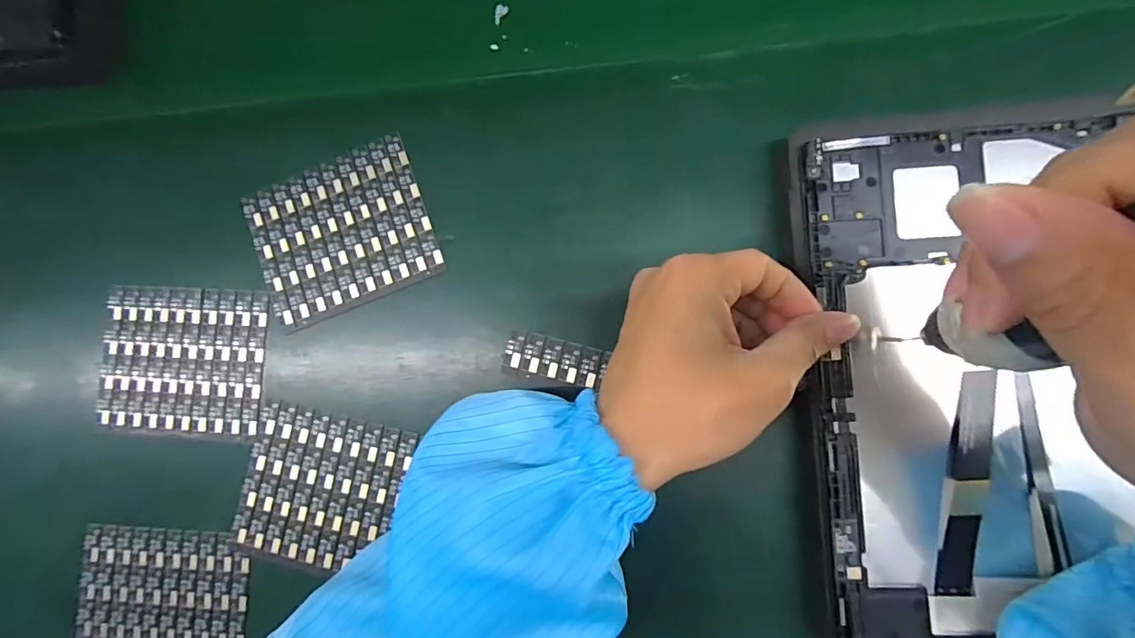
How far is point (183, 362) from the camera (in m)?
0.286
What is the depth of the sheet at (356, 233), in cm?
28.1
